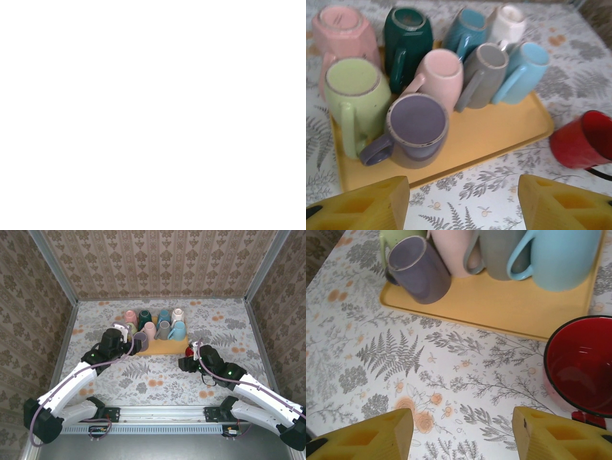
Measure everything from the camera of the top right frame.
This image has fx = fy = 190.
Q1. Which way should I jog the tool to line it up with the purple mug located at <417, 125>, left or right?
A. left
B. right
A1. A

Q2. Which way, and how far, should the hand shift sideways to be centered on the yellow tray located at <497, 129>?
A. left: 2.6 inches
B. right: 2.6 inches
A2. B

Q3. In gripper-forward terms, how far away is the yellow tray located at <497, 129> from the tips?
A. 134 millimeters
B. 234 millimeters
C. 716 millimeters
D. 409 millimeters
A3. B

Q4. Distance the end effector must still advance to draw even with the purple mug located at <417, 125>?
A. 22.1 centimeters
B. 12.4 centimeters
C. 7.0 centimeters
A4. B

